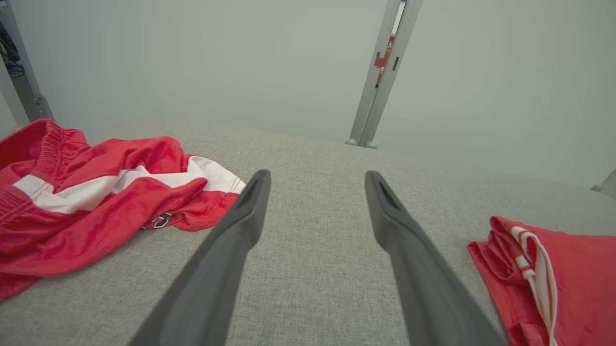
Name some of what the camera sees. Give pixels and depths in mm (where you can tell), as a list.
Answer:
- grey post [379,71]: 645 mm
- garment [577,269]

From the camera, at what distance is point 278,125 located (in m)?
0.729

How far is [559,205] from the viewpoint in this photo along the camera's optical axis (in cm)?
36.5

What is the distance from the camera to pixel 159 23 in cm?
58.6

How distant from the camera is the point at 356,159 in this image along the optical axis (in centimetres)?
37.7

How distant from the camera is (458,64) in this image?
62.4cm

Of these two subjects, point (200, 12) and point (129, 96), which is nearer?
point (200, 12)

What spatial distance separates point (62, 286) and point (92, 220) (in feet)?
0.162

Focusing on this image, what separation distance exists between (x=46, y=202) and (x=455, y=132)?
2.868ft

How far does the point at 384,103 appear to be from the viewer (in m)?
0.690

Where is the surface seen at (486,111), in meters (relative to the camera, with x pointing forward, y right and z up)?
(0.688, 0.536, 0.162)

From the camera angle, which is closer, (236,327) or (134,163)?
(236,327)

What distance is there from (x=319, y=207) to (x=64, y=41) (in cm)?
85.6

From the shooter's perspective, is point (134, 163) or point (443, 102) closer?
point (134, 163)

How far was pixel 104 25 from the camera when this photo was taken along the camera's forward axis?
58.6 centimetres

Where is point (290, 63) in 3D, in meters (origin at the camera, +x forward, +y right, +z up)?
(0.635, -0.044, 0.276)

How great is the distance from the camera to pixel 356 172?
0.337 meters

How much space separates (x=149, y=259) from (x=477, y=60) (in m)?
0.808
